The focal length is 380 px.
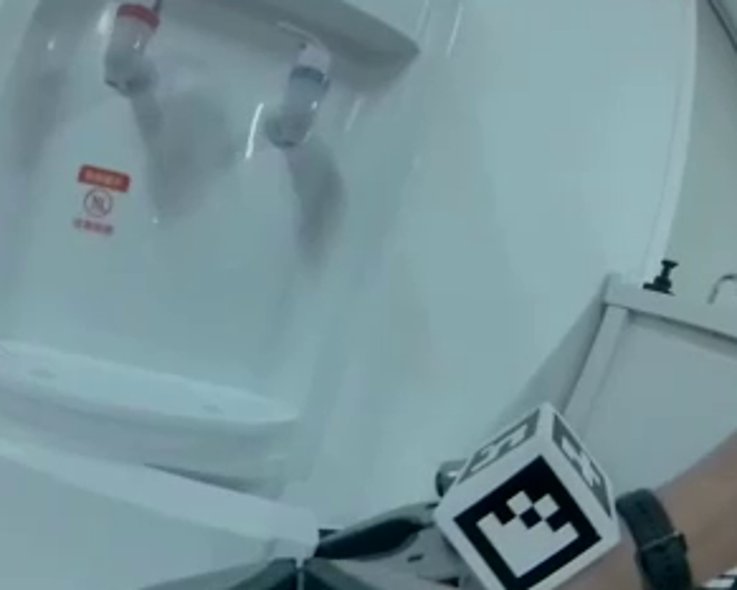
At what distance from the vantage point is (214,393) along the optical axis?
9.98 inches

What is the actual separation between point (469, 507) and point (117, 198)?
27.8 centimetres

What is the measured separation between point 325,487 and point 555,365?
58.3 cm

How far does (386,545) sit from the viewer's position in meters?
0.232

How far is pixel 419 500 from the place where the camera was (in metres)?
0.731

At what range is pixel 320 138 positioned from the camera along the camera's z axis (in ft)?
0.915

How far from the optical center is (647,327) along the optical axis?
2.575 ft

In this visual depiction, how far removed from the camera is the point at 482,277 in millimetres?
713

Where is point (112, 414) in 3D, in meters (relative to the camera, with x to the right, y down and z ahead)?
(-0.150, 0.066, 0.185)

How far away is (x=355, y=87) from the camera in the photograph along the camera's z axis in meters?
0.280

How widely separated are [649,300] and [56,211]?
1.006 meters

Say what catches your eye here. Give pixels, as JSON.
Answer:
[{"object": "water dispenser", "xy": [229, 135]}]

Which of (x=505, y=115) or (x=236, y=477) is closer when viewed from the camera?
(x=236, y=477)

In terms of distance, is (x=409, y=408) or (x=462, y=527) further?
(x=409, y=408)

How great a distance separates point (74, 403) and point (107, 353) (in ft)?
0.186

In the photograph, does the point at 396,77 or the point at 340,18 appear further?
the point at 396,77

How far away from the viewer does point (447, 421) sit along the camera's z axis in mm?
726

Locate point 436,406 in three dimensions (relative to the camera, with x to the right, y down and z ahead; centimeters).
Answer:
(13.4, 20.9, 70.9)
